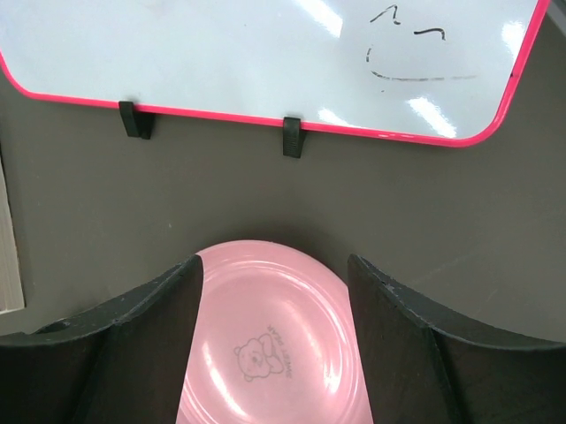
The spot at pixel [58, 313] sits 337 mm from the camera.
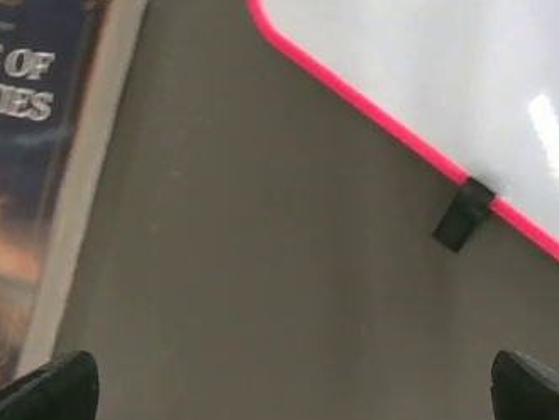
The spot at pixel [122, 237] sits 329 mm from the camera.
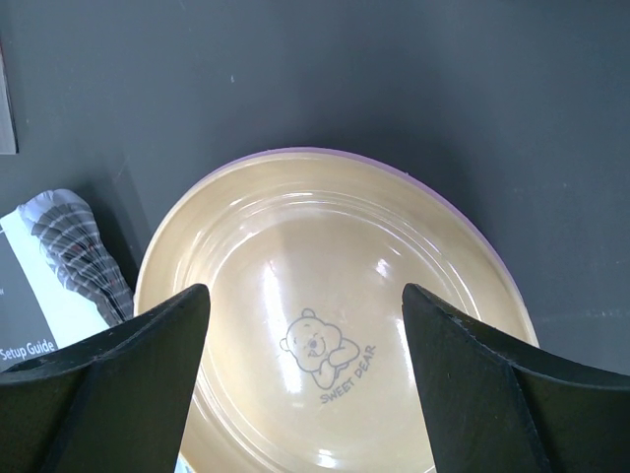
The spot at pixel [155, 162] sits 225 mm from the camera.
